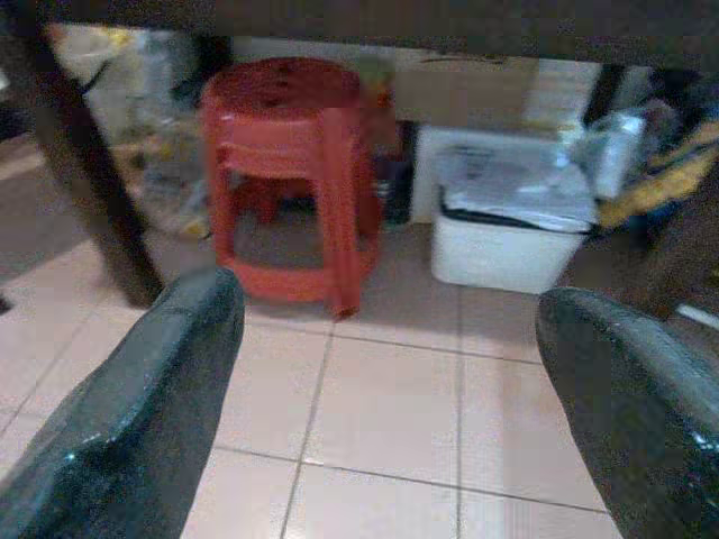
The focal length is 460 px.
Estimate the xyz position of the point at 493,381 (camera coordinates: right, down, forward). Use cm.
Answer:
(27.0, 22.9, 93.9)

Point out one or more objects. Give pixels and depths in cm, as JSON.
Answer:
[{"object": "red stool", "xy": [293, 170], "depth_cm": 80.2}, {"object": "white bin", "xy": [511, 230], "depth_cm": 95.6}]

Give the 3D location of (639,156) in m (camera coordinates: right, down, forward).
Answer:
(0.609, -0.248, 1.000)

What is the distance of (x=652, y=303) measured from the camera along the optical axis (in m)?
0.802

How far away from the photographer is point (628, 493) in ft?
0.236

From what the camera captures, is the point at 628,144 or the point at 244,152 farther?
the point at 628,144

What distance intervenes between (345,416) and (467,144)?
66.9 cm

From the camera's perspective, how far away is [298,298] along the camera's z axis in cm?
96.5

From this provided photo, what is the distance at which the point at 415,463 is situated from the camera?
32.69 inches

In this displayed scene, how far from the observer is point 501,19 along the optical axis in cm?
51.0

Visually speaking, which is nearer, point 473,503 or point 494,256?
point 473,503

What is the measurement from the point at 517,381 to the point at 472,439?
0.539 feet

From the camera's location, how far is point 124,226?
91.0 cm

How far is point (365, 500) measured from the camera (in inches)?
31.03

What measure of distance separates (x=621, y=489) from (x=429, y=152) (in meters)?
1.096

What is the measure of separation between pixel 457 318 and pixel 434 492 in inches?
15.11

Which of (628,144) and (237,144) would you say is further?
(628,144)

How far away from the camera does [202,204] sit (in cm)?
116.2
